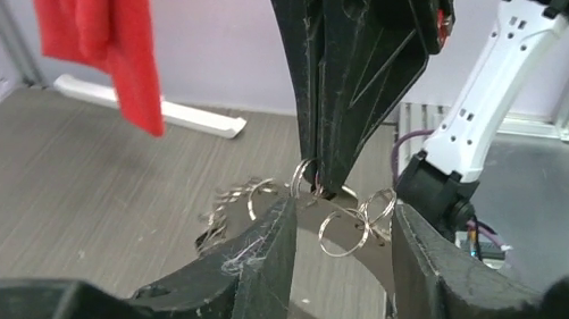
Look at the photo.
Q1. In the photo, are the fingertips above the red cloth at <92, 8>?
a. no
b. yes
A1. a

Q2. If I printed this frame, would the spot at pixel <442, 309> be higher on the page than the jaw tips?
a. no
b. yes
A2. a

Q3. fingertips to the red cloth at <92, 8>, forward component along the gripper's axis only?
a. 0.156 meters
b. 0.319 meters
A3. b

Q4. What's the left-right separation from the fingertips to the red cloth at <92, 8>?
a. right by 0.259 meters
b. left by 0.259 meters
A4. b

